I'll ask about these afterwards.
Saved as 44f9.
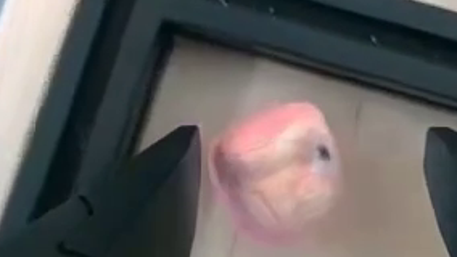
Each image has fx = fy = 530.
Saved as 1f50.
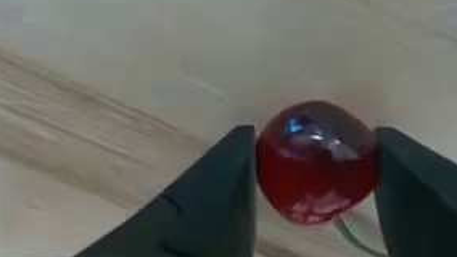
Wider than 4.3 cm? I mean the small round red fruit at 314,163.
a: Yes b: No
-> b
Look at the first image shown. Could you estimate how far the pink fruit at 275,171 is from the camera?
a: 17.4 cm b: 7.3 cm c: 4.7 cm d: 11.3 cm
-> d
